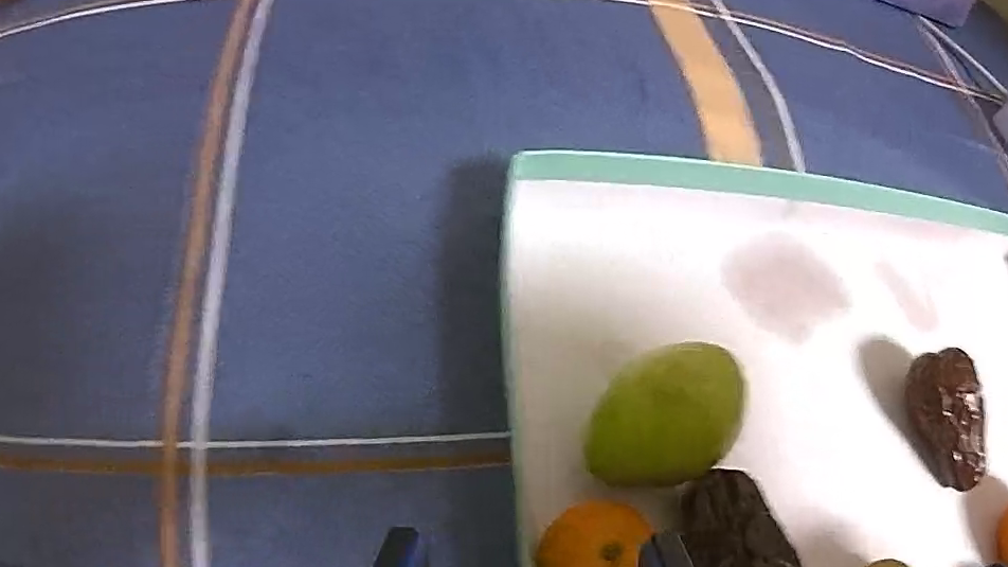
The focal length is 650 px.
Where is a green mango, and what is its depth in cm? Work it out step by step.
Location: (671, 410)
Edges: (592, 414), (742, 414)
Size in the image = 742 - 592 = 150 px
True size: about 4.3 cm
Distance = focal length * true size / size in the image = 650 * 4.3 / 150 = 18.6 cm
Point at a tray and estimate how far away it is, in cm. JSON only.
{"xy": [824, 281], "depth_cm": 24.3}
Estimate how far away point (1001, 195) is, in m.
0.302
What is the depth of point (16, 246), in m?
0.191
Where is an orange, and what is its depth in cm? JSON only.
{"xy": [589, 553], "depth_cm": 16.0}
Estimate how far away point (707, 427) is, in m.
0.174
